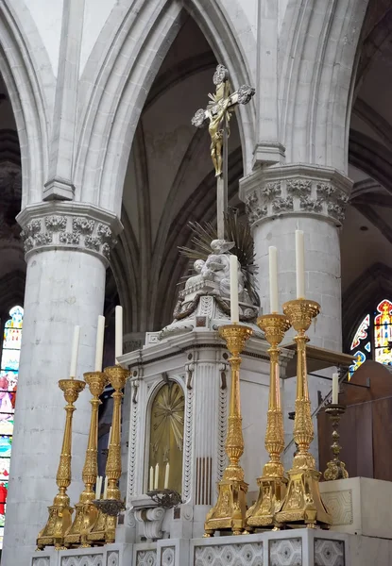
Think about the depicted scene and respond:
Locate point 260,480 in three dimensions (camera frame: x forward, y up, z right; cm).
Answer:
(445, -93, 30)

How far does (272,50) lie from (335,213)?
1.96m

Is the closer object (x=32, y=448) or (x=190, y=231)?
(x=32, y=448)

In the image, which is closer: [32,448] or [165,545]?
[165,545]

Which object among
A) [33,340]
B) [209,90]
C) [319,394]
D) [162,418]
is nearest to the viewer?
[162,418]

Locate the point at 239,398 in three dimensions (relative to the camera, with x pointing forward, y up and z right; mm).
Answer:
(4695, -574, 216)

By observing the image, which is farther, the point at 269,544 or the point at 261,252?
the point at 261,252

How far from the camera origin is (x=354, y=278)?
21.2m

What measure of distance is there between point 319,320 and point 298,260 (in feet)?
16.3

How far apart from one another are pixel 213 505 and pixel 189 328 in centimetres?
97

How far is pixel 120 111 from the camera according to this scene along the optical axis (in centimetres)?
1155

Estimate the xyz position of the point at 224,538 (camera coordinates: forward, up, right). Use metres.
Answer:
(4.39, -1.18, 0.13)

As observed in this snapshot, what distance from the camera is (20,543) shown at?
388 inches

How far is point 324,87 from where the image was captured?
10.3 m

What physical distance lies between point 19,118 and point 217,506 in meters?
8.16

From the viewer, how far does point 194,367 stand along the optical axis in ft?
16.5

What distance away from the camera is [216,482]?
189 inches

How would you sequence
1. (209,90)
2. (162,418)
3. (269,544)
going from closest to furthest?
(269,544) → (162,418) → (209,90)

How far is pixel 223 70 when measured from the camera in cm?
612

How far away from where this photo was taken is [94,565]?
17.2 feet

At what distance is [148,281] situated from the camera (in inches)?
678

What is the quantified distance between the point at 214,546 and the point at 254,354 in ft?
3.85

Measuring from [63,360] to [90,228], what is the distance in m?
1.61
